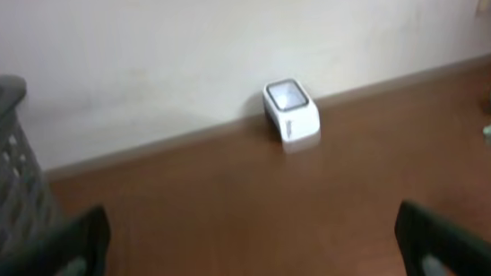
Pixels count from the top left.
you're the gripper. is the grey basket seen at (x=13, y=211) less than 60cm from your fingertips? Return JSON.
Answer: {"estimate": true}
